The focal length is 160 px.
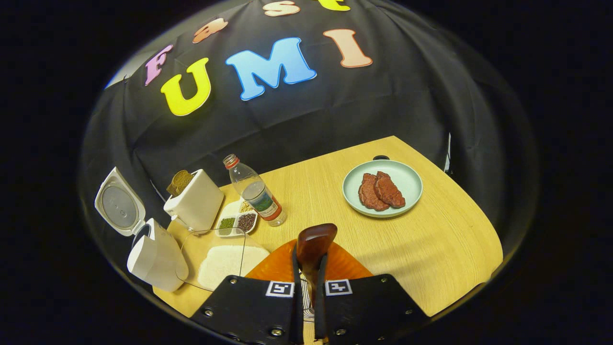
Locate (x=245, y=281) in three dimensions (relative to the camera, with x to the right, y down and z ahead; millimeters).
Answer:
(-36, 69, 63)

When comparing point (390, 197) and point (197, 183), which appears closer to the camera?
point (390, 197)

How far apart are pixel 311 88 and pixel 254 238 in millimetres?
635

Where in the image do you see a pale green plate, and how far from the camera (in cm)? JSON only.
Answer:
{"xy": [407, 179], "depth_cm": 33.3}

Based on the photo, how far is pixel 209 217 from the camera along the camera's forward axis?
1.433ft

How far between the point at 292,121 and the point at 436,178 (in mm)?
578

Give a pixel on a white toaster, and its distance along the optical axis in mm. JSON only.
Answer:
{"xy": [196, 201], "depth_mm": 401}

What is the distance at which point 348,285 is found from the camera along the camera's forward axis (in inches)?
2.45

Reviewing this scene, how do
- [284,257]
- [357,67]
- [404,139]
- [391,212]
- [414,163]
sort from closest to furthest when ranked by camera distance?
[284,257] < [391,212] < [414,163] < [357,67] < [404,139]

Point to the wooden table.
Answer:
(431,249)

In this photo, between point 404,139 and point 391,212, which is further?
point 404,139

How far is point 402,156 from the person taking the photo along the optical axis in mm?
429

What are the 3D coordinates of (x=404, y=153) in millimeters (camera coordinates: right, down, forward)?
(327, -84, 436)

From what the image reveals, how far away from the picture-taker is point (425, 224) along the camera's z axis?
231mm

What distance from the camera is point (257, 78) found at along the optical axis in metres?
0.500

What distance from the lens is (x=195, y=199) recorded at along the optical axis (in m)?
0.398

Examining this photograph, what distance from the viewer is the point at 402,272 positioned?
0.178 metres

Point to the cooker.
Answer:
[155, 258]

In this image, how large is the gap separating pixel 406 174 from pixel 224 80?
2.623 ft

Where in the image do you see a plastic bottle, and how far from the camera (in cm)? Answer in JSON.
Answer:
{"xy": [254, 191], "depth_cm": 30.7}

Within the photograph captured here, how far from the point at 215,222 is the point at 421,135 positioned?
3.246 ft

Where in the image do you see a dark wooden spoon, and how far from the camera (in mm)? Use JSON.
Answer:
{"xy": [313, 239], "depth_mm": 92}

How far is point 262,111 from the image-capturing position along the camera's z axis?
1.895ft
